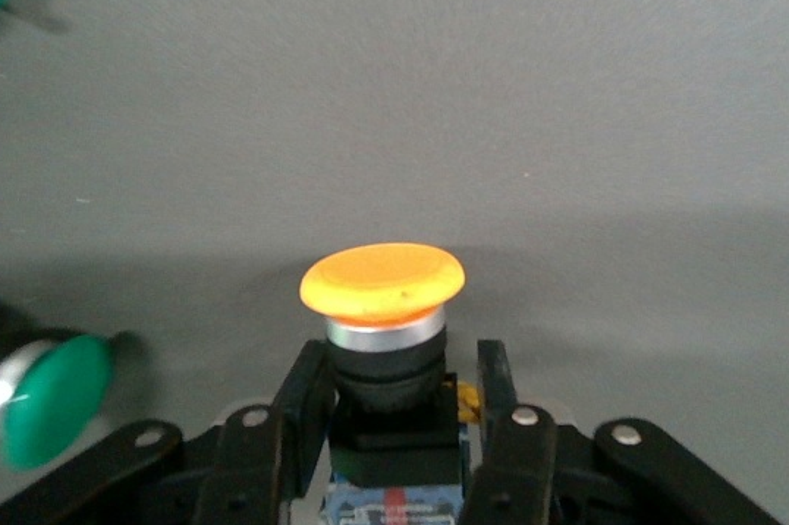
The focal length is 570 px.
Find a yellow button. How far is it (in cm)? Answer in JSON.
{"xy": [382, 283], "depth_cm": 13.2}
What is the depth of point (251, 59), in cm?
17.3
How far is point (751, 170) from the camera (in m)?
0.178
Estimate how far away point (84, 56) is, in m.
0.173
